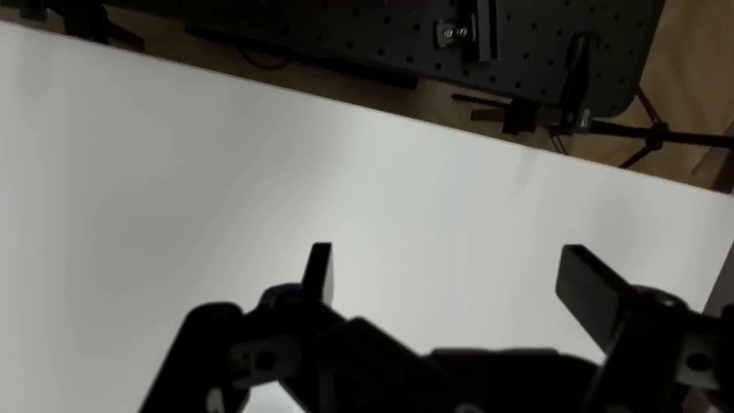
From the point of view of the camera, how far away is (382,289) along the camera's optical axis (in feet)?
1.682

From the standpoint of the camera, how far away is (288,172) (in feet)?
1.498

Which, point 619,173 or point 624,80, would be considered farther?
point 619,173

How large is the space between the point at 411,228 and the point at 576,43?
0.900 ft

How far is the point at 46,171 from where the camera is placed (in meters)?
0.412

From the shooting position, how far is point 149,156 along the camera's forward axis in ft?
1.399

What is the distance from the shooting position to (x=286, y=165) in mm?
455

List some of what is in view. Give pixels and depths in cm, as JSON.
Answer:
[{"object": "dark plate", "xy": [367, 34], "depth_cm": 42.9}]

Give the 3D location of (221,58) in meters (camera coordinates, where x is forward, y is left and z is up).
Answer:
(1.169, 0.412, 0.417)

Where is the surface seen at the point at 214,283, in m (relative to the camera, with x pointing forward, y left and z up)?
(0.471, 0.173, -0.083)

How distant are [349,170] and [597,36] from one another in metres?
0.312

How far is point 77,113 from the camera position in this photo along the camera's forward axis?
1.327 ft

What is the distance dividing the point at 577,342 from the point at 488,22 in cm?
44.6

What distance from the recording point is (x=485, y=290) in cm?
54.2

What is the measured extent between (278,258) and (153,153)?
0.170 meters

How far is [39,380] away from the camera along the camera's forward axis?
1.522 ft

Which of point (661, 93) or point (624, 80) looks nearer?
point (624, 80)
